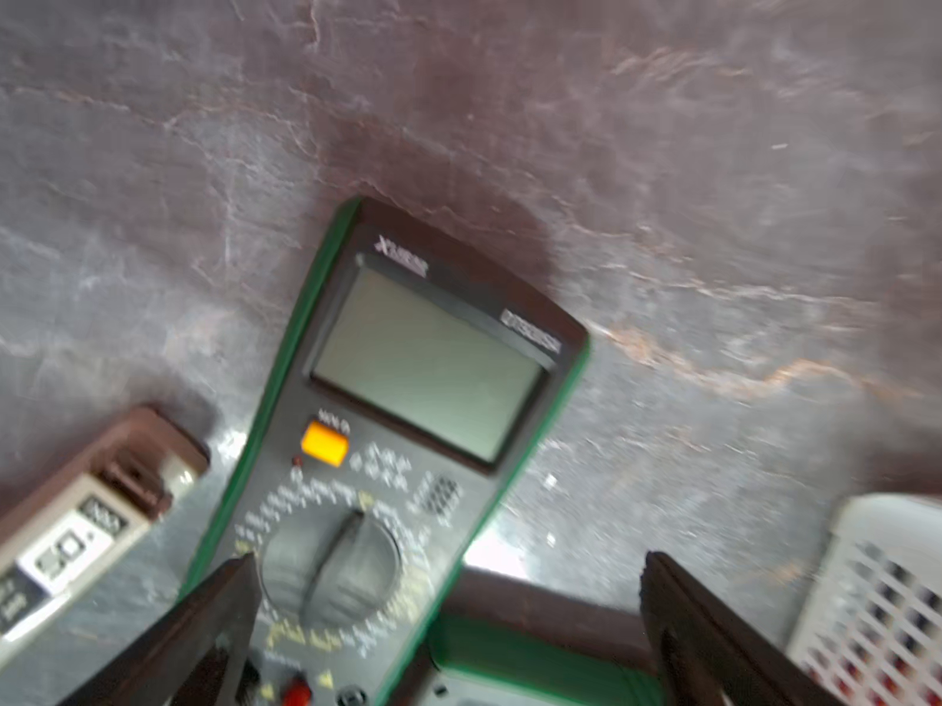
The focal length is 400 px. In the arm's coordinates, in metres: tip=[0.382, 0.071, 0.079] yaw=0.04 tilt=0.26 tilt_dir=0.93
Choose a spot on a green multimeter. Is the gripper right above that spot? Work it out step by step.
Green multimeter: at (428, 363)
Spot straight below the gripper: (428, 482)
Offset right in the image: about 0.001 m
Offset up in the image: about 0.037 m
Image right, in the arm's axes = (cos(yaw), sin(yaw)) = (cos(0.04), sin(0.04)) = (0.999, 0.040)
Image up, in the arm's axes = (-sin(yaw), cos(yaw)) = (-0.040, 0.999)
Move = offset right * image right + offset up * image up = 0.001 * (0.999, 0.040) + 0.037 * (-0.040, 0.999) = (0.000, 0.037) m
Target = tip + move = (0.382, 0.071) + (0.000, 0.037) = (0.382, 0.108) m
Distance to move = sqrt(0.000^2 + 0.037^2) = 0.037 m
Lined up (within 0.02 m)? 0.037 >= 0.02, so no
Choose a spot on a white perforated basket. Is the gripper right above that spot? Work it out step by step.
White perforated basket: at (907, 621)
Spot straight below the gripper: (428, 482)
Offset right in the image: about 0.193 m
Offset up in the image: about -0.071 m
Image right, in the arm's axes = (cos(yaw), sin(yaw)) = (cos(0.04), sin(0.04)) = (0.999, 0.040)
Image up, in the arm's axes = (-sin(yaw), cos(yaw)) = (-0.040, 0.999)
Move = offset right * image right + offset up * image up = 0.193 * (0.999, 0.040) + (-0.071) * (-0.040, 0.999) = (0.196, -0.063) m
Target = tip + move = (0.382, 0.071) + (0.196, -0.063) = (0.578, 0.008) m
Distance to move = sqrt(0.196^2 + (-0.063)^2) = 0.206 m
Lined up (within 0.02 m)? 0.206 >= 0.02, so no
